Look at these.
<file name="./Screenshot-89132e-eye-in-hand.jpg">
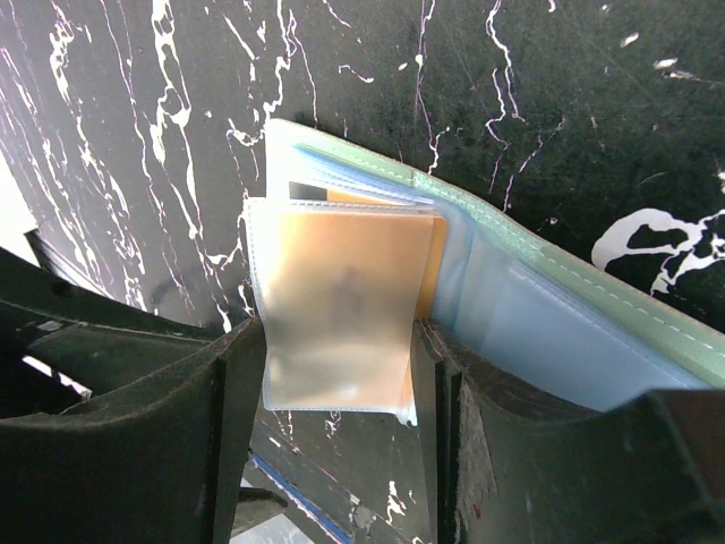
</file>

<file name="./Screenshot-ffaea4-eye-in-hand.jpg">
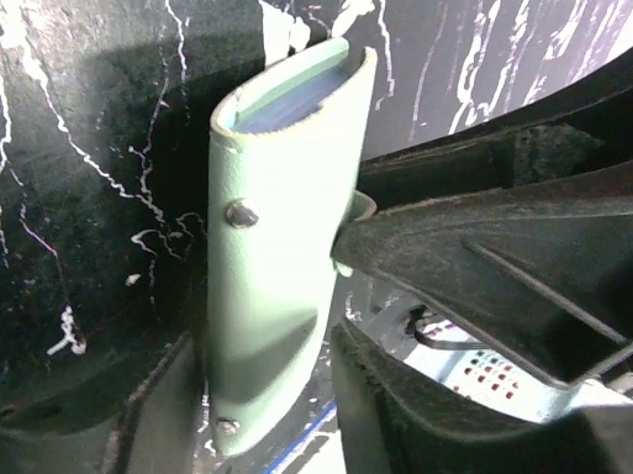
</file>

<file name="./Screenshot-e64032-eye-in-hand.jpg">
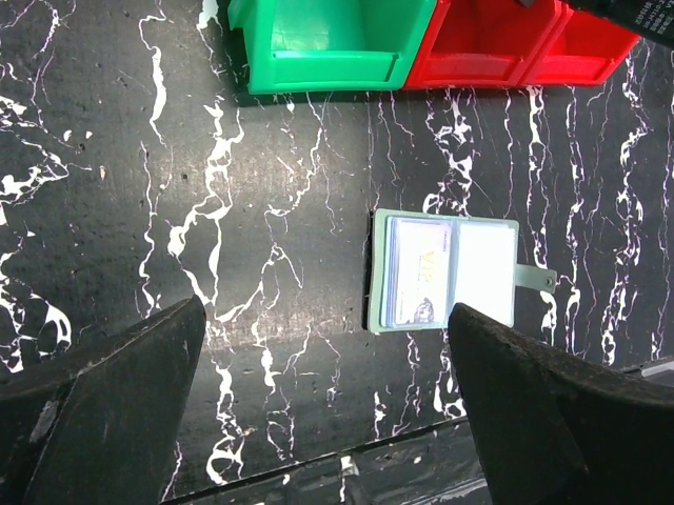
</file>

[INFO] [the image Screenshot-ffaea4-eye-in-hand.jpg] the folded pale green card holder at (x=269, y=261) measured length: 11.5 cm
